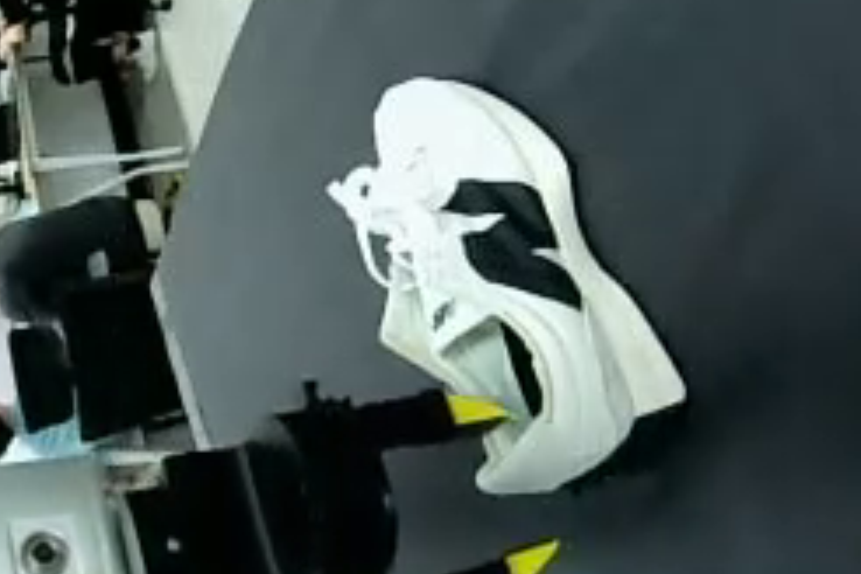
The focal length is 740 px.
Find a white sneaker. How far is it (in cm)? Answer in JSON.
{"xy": [502, 302], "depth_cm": 37.7}
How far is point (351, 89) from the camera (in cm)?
60.8
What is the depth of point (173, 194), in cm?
342.3
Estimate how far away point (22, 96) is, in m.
3.251
